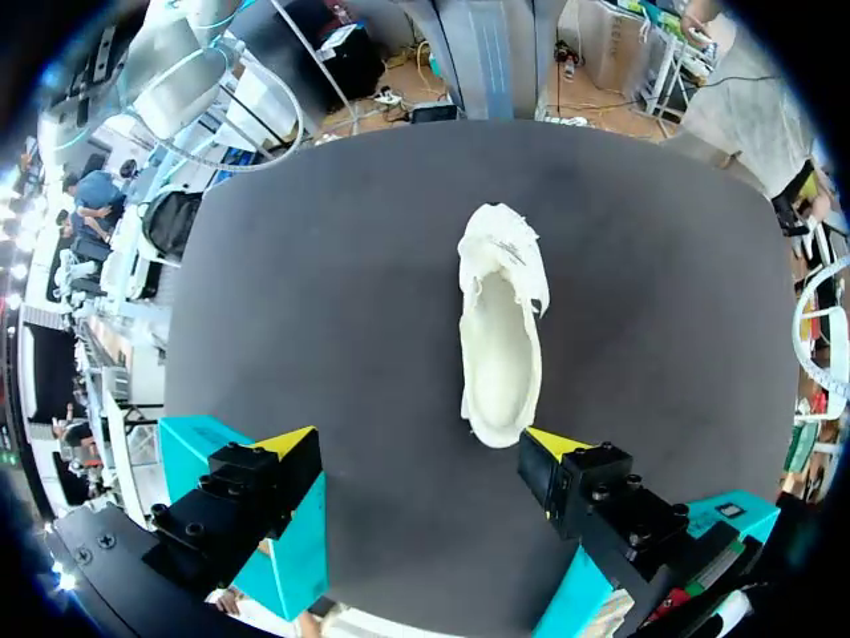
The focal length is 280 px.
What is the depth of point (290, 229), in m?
0.481
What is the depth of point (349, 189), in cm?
45.5
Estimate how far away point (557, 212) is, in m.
0.353
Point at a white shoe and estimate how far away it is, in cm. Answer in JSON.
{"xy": [504, 334], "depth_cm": 27.0}
